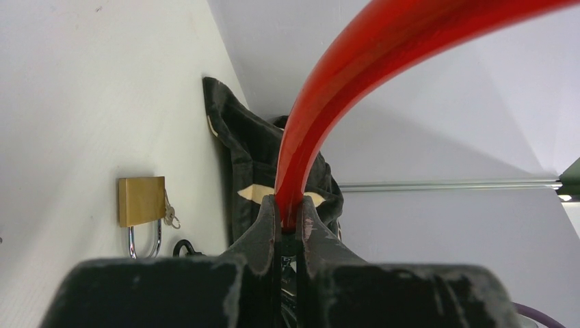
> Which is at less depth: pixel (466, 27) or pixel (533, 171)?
pixel (466, 27)
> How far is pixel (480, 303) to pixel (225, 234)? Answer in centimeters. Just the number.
57
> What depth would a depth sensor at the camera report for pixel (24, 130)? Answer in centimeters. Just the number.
21
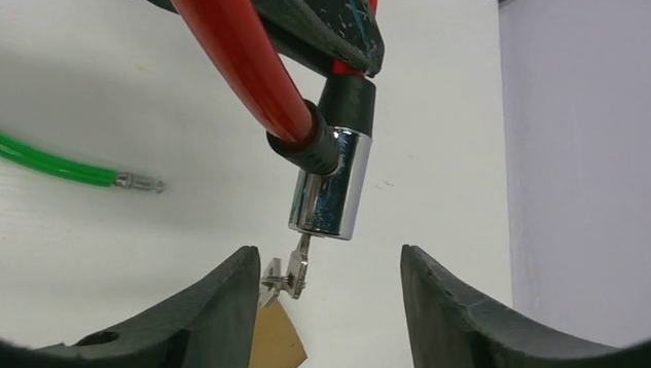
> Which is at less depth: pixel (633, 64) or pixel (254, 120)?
pixel (254, 120)
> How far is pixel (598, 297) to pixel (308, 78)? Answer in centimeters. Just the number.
44
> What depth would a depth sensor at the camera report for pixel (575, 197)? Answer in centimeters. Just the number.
57
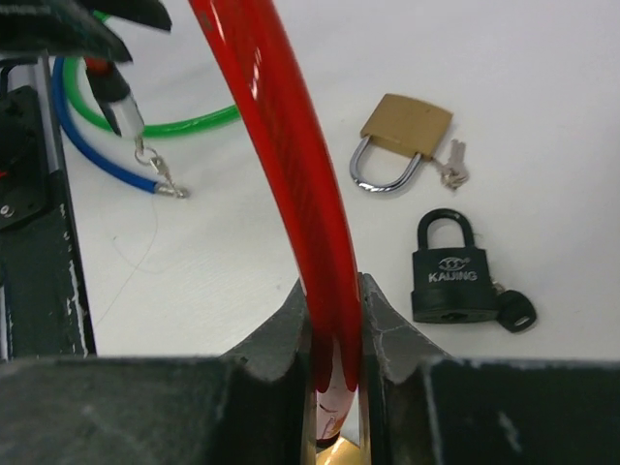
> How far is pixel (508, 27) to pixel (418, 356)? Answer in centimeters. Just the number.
44
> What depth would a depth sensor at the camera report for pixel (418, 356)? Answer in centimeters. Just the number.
8
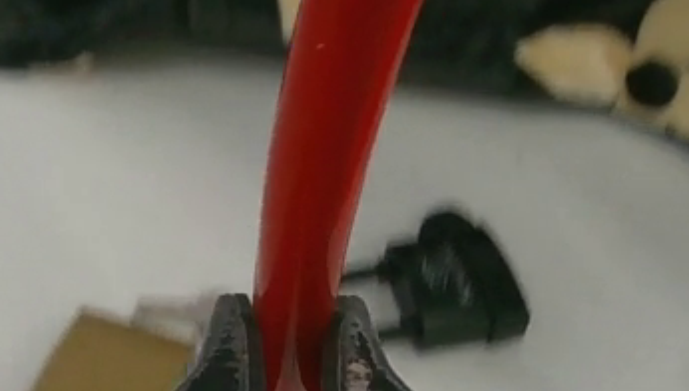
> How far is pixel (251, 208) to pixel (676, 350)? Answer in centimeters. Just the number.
21
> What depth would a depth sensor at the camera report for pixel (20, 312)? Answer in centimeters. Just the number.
36
